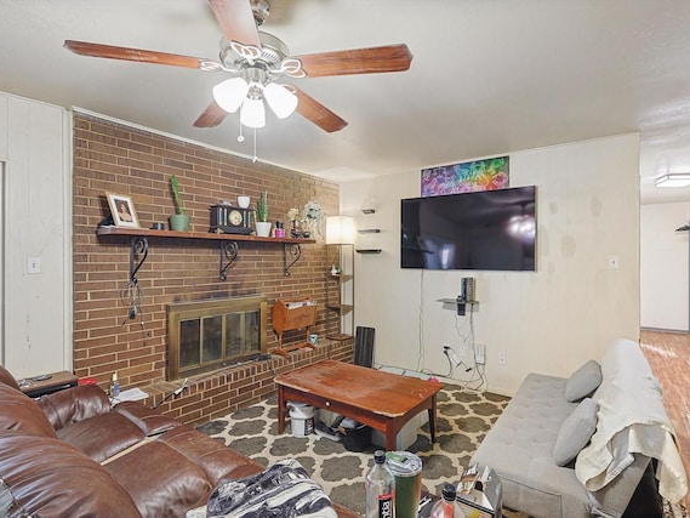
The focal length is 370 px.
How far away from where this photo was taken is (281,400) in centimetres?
274

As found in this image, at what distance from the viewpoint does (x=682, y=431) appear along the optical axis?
2.81 meters

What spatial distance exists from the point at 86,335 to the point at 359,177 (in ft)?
10.4

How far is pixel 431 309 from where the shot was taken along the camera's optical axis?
4.07 m

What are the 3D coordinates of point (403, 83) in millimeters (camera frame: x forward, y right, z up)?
(2137, 338, 1016)

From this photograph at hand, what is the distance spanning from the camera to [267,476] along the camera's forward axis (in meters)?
1.10

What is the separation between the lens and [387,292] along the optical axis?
4412mm

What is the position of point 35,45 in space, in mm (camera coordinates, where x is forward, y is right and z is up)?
(1802, -1472, 1017)

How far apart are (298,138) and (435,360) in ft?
8.82

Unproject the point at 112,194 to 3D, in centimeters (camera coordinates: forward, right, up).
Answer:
(266, -164, 45)

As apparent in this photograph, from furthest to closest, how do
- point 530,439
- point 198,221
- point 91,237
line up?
point 198,221, point 91,237, point 530,439

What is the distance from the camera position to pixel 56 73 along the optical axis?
6.81 feet

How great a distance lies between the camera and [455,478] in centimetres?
221

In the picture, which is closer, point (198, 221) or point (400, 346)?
point (198, 221)

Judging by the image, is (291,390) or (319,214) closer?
(291,390)

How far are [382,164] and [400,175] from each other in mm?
444

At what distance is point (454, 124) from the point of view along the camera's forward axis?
279cm

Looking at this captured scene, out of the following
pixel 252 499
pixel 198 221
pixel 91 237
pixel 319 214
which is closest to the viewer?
pixel 252 499

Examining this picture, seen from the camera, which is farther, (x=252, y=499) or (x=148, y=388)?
(x=148, y=388)

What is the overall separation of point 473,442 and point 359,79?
8.25 ft

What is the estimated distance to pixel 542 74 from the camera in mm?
2025

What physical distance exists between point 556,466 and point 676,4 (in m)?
2.00
